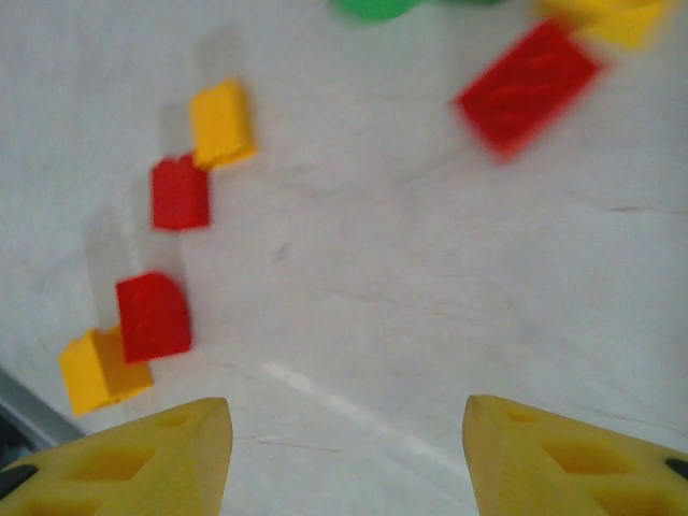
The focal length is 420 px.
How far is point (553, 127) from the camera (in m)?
0.179
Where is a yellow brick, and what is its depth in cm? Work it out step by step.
Location: (99, 381)
Edges: (90, 330), (115, 402)
Apparent size = sqrt((115 - 90)^2 + (402 - 330)^2) = 76 px
Physical size: about 4.4 cm
Depth = focal length * physical size / apparent size = 420 * 4.4 / 76 = 24.3 cm
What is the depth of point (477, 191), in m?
0.190
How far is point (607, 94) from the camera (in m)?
0.172
